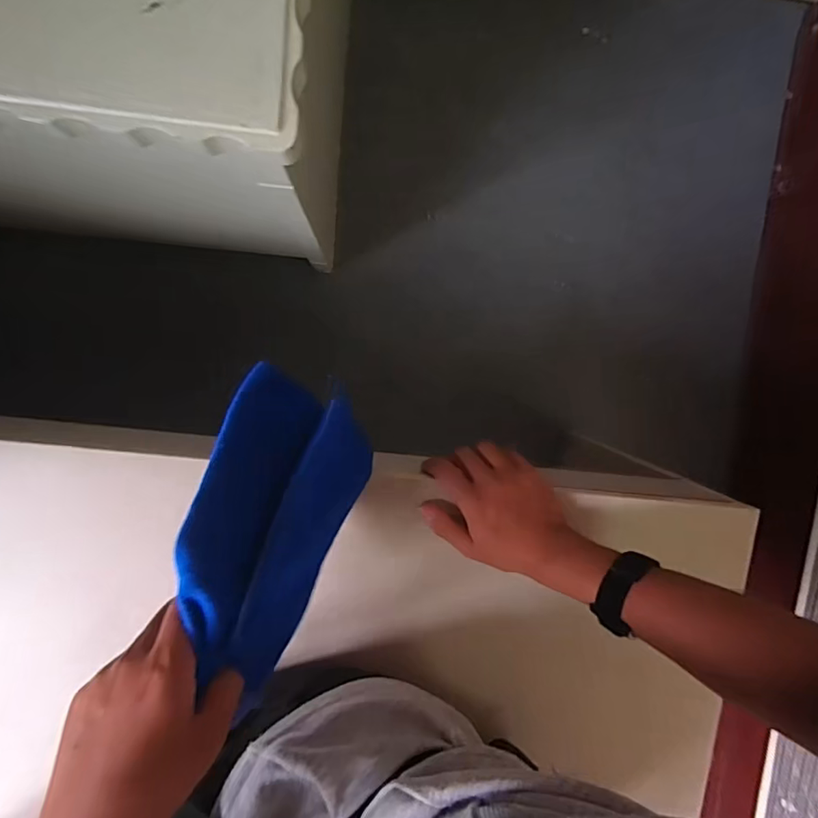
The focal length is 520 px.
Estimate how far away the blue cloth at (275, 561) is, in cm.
38.2
